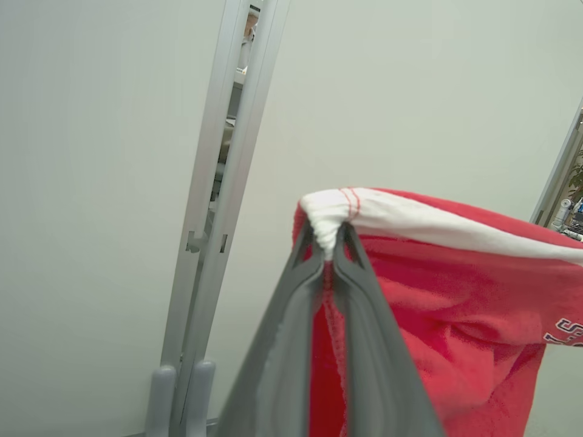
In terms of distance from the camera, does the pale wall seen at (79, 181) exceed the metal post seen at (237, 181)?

Nope.

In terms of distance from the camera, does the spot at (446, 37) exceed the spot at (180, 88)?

Yep.

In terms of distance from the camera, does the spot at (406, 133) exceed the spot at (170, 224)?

Yep.

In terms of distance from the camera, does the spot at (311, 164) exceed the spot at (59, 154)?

Yep.

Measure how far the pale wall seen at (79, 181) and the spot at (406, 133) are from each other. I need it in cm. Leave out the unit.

55.8

